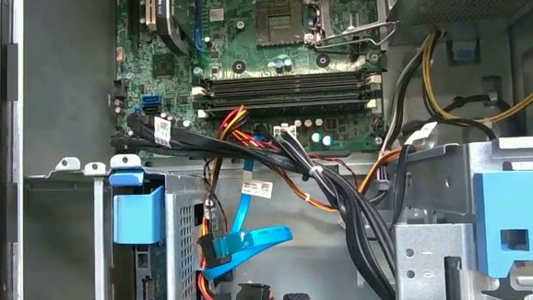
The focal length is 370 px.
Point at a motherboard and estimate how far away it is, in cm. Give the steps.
Pixel: (269, 29)
Edges: (117, 43), (383, 50)
Apparent span = √((383 - 117)² + (50 - 43)²) = 266 px
Actual span ≈ 24.5 cm
Depth = focal length · actual span / apparent span = 370 · 24.5 / 266 = 34.1 cm
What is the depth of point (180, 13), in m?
0.287
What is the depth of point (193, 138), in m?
0.260
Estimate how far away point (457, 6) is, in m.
0.255
